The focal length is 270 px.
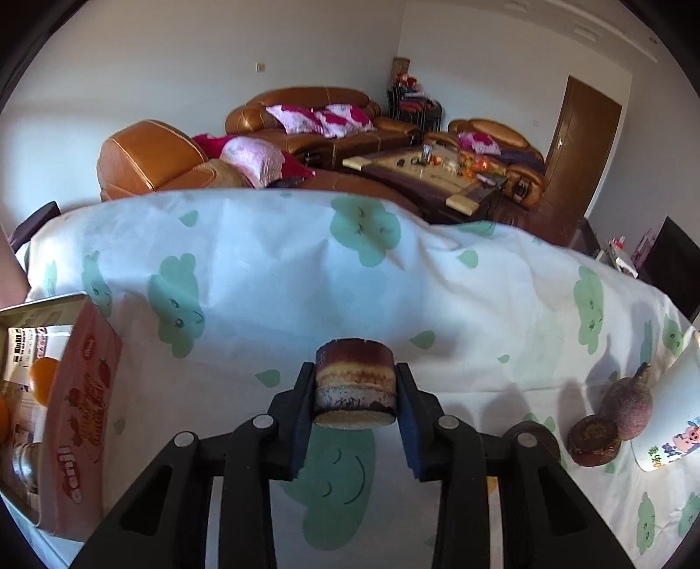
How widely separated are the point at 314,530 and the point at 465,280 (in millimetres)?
146

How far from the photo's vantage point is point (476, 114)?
9.303 feet

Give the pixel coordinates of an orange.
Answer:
(44,379)

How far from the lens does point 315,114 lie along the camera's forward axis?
1.92 m

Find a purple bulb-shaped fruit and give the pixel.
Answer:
[628, 401]

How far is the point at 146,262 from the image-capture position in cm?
13.2

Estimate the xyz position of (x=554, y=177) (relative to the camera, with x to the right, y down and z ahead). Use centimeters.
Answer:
(287.8, -177.6, 273.5)

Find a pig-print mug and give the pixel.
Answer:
(674, 416)

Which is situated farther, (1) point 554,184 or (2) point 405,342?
(1) point 554,184

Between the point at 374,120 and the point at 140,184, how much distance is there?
288.9 centimetres

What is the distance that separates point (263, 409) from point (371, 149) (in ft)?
8.37

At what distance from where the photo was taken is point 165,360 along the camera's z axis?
0.13 meters

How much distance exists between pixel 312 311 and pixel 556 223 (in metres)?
3.68

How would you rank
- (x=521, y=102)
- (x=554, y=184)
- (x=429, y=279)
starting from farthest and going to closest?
(x=554, y=184), (x=521, y=102), (x=429, y=279)

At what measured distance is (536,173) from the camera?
2248 mm

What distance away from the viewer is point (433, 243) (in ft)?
0.47

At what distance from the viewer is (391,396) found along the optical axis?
0.10 meters

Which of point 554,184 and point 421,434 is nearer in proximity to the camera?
point 421,434

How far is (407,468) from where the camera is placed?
11.1 centimetres

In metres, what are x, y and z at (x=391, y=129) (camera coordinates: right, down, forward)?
(0.443, -1.984, 2.620)
